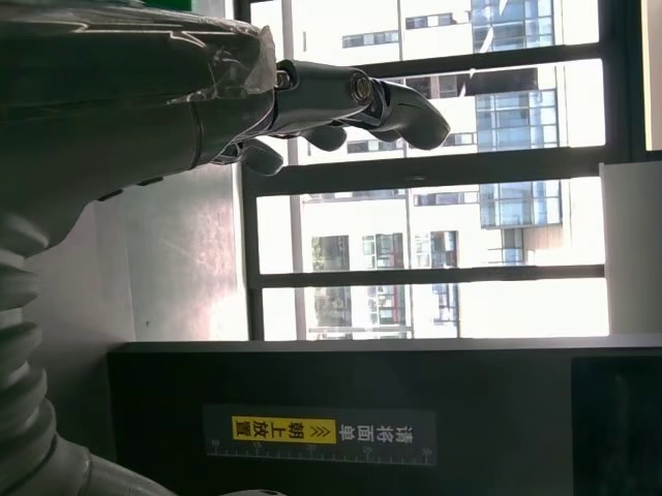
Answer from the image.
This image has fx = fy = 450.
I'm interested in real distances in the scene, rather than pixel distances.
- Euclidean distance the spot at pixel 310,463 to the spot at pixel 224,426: 76 millimetres
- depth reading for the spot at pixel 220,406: 365 millimetres
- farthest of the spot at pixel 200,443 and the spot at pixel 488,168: the spot at pixel 488,168
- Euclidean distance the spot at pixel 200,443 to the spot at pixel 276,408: 74 millimetres
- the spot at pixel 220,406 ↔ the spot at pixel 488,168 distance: 1719 millimetres
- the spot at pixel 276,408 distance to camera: 357 millimetres
